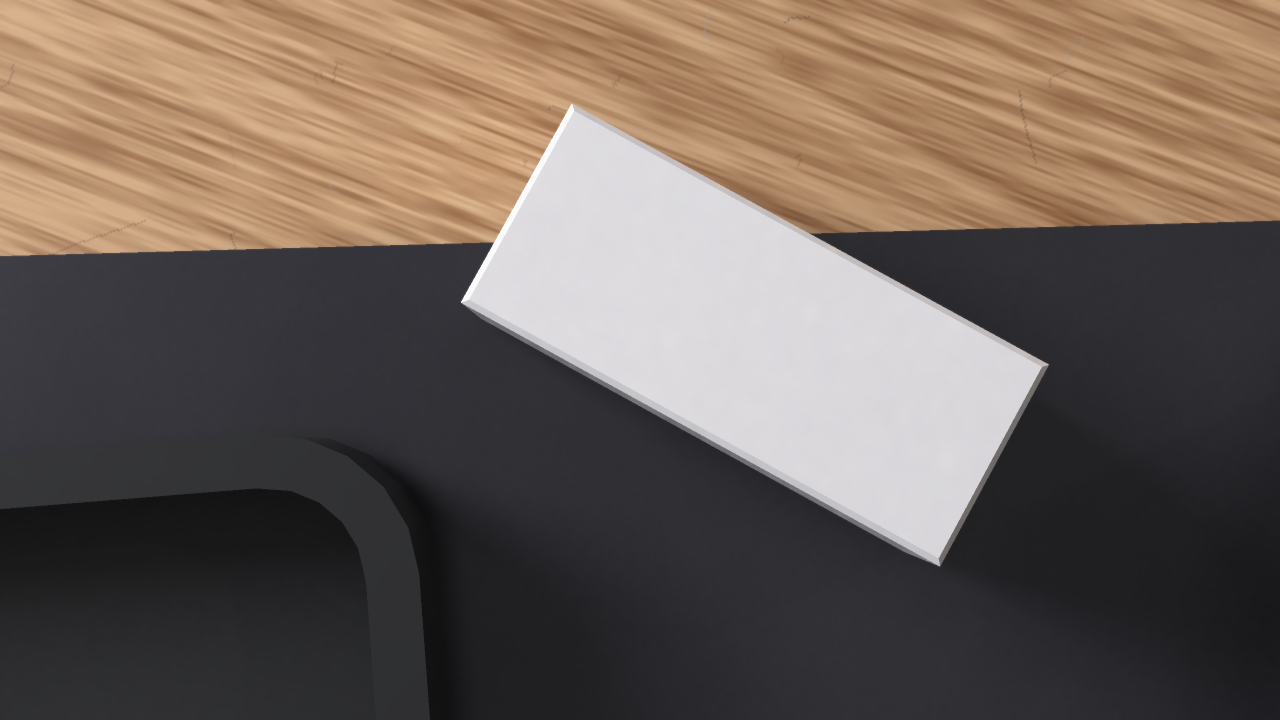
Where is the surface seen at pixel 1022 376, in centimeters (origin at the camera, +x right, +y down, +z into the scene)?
(4.8, 0.2, 21.4)

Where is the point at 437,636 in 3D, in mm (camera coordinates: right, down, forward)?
(-28, 39, 237)

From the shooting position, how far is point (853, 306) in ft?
0.704

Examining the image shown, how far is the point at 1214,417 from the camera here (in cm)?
24.4

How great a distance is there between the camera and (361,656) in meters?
0.239

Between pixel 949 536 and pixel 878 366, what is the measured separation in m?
0.023

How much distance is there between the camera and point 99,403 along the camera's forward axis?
24.4 cm

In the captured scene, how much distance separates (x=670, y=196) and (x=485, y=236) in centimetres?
4.2

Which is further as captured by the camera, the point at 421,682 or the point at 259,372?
the point at 259,372

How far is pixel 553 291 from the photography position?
0.704 feet

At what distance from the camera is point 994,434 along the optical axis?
0.214 m

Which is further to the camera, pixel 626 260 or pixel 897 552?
pixel 897 552

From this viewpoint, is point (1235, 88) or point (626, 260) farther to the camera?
point (1235, 88)

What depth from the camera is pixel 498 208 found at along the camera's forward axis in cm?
24.8

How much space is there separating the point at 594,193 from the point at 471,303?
2.1cm

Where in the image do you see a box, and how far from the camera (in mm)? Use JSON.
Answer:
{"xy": [754, 336], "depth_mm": 214}

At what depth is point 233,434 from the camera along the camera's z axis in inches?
9.58
